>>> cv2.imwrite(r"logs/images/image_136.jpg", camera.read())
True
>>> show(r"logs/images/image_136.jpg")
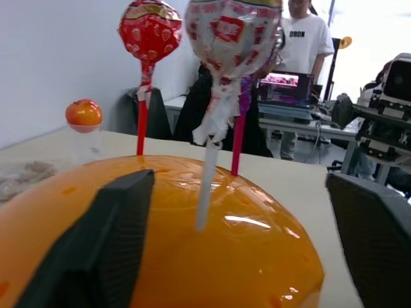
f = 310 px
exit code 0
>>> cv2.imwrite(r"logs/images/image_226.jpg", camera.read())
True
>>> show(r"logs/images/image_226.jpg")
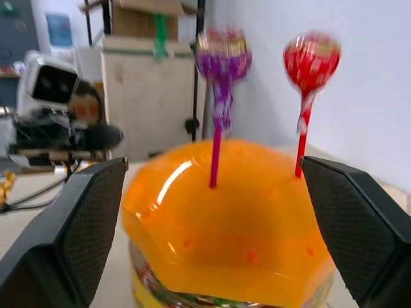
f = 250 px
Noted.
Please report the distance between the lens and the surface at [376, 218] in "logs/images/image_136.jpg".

About 0.071 metres

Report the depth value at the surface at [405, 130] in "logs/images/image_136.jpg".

About 0.289 metres

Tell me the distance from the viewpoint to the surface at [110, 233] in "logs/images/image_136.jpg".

About 0.065 metres

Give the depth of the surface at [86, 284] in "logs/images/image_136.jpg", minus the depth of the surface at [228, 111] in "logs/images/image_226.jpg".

-0.070 metres

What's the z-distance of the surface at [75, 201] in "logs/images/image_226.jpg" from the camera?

About 0.066 metres

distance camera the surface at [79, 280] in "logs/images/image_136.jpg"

About 0.058 metres

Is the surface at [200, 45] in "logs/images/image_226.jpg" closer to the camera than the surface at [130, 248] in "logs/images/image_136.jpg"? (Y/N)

N

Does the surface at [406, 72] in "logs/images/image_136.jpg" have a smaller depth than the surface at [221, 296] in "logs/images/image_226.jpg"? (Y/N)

N

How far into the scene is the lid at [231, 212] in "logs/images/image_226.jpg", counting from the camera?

About 0.130 metres

